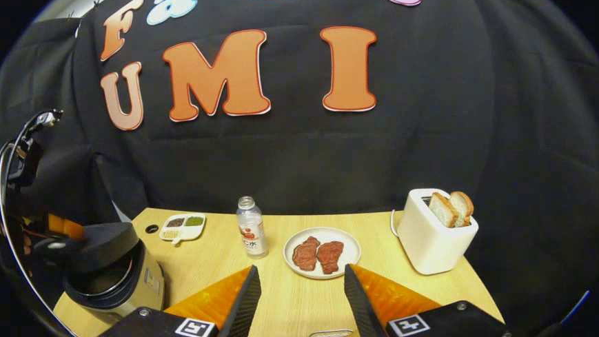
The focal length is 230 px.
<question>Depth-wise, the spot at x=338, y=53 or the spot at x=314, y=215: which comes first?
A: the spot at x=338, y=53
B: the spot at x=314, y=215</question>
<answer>A</answer>
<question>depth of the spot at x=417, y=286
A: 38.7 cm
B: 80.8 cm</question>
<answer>A</answer>
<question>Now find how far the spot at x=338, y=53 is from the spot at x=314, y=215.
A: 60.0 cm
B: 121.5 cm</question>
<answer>A</answer>
